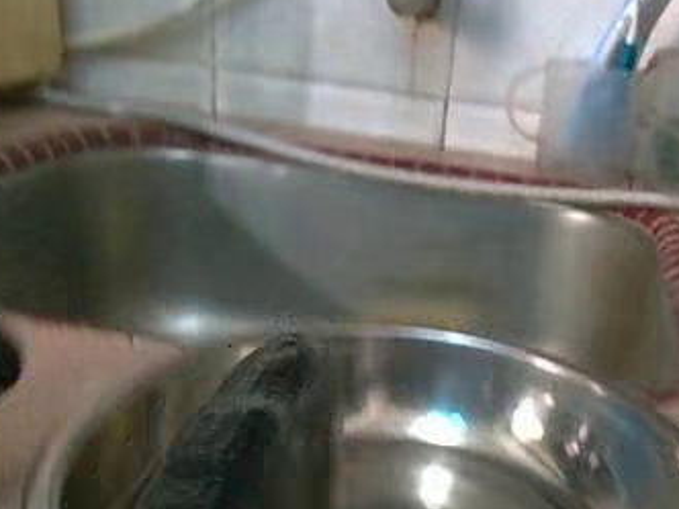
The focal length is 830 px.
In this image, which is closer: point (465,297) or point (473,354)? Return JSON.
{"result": "point (473,354)"}
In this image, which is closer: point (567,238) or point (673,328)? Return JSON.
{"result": "point (673,328)"}
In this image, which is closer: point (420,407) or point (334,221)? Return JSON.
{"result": "point (420,407)"}
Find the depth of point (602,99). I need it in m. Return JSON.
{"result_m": 0.556}
